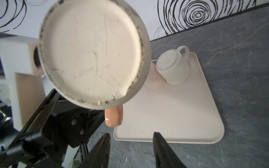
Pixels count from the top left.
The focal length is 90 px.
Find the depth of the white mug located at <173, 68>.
I'd estimate 27.0cm.
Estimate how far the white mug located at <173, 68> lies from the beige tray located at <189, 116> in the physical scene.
It comes to 13.0cm.
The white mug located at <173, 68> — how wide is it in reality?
Just about 9.9cm.
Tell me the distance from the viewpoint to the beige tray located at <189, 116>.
Maybe 25.4cm.
